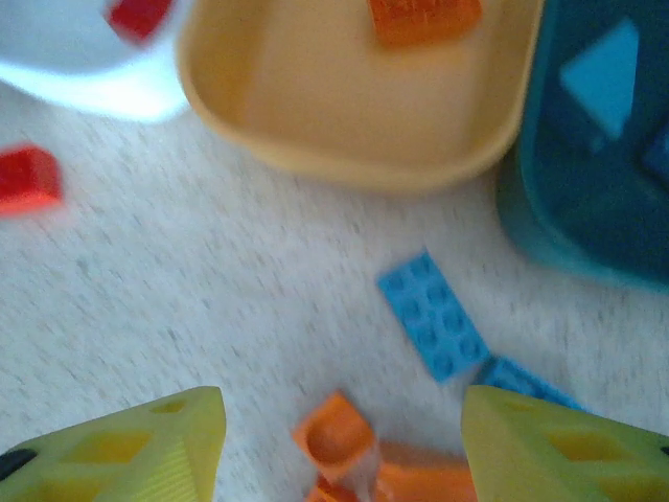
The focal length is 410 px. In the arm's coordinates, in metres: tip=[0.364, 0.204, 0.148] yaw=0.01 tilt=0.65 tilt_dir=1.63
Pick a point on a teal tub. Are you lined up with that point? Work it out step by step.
Teal tub: pixel (544, 210)
Where the gripper would land if lowered vertically: (351, 363)
Gap right in the image ≈ 0.081 m
Gap up in the image ≈ 0.065 m
Image right, in the arm's axes = (cos(yaw), sin(yaw)) = (cos(0.01), sin(0.01)) = (1.000, 0.010)
Image up, in the arm's axes = (-sin(yaw), cos(yaw)) = (-0.010, 1.000)
Move = gap right · image right + gap up · image up = 0.081 · (1.000, 0.010) + 0.065 · (-0.010, 1.000) = (0.080, 0.066) m
Goal = tip + move = (0.364, 0.204) + (0.080, 0.066) = (0.444, 0.270) m
Distance to move = √(0.080² + 0.066²) = 0.104 m
Lined up (within 0.02 m)? 0.104 ≥ 0.02, so no
